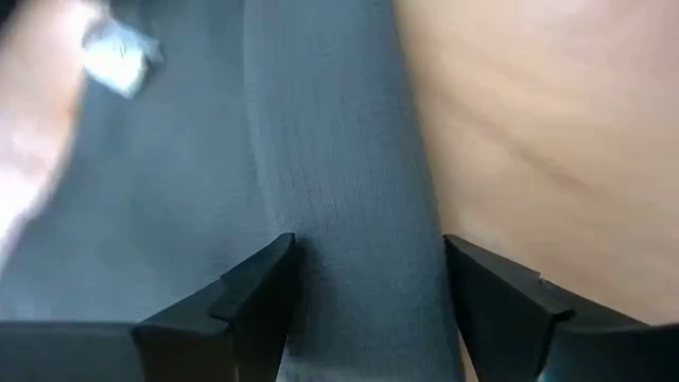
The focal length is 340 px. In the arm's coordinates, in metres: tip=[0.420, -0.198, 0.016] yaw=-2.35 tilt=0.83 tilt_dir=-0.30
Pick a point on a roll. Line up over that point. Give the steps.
Roll: at (350, 213)
Spot straight below the gripper: (374, 254)
Error right in the picture ≈ -0.008 m
Error up in the picture ≈ 0.013 m
Picture right, in the arm's axes = (cos(yaw), sin(yaw)) = (cos(-2.35), sin(-2.35)) = (-0.703, -0.711)
Picture up, in the arm's axes = (-sin(yaw), cos(yaw)) = (0.711, -0.703)
Move = error right × picture right + error up × picture up = -0.008 × (-0.703, -0.711) + 0.013 × (0.711, -0.703) = (0.015, -0.003) m
Target = tip + move = (0.420, -0.198) + (0.015, -0.003) = (0.435, -0.201) m
Distance to move = √(0.015² + (-0.003)²) = 0.015 m
Already lined up (within 0.02 m)? 0.015 < 0.02, so yes
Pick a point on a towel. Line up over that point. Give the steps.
Towel: at (366, 309)
Spot straight below the gripper: (374, 254)
Error right in the picture ≈ -0.004 m
Error up in the picture ≈ -0.017 m
Picture right, in the arm's axes = (cos(yaw), sin(yaw)) = (cos(-2.35), sin(-2.35)) = (-0.703, -0.711)
Picture up, in the arm's axes = (-sin(yaw), cos(yaw)) = (0.711, -0.703)
Move = error right × picture right + error up × picture up = -0.004 × (-0.703, -0.711) + (-0.017) × (0.711, -0.703) = (-0.009, 0.015) m
Target = tip + move = (0.420, -0.198) + (-0.009, 0.015) = (0.411, -0.183) m
Distance to move = √((-0.009)² + 0.015²) = 0.017 m
Already lined up (within 0.02 m)? 0.017 < 0.02, so yes
